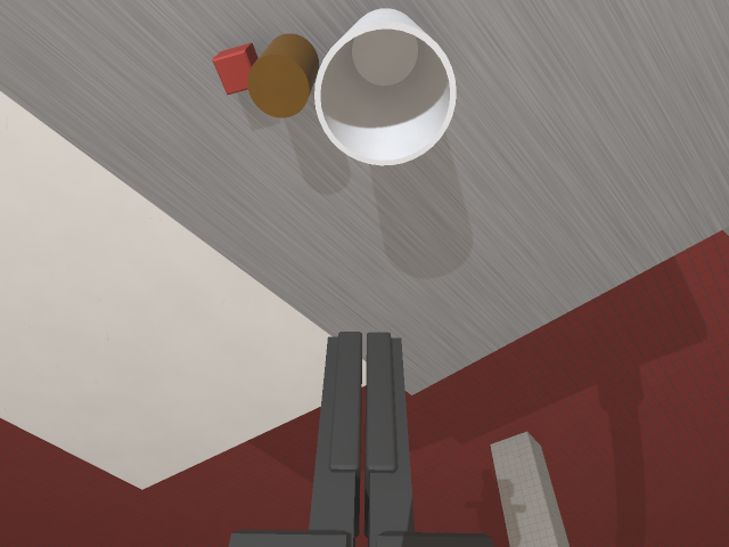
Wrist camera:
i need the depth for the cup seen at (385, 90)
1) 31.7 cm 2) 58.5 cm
1) 31.7 cm
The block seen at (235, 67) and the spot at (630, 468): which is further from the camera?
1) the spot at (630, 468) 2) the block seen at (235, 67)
1) the spot at (630, 468)
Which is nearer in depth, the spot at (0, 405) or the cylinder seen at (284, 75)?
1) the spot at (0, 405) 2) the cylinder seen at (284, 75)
2) the cylinder seen at (284, 75)
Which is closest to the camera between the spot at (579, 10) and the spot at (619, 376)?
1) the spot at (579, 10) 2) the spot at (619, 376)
1) the spot at (579, 10)
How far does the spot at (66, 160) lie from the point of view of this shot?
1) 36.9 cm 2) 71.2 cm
1) 36.9 cm
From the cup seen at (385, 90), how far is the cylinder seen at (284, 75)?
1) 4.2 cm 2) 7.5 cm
2) 7.5 cm
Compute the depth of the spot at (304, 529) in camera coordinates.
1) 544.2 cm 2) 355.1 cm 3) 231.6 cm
3) 231.6 cm
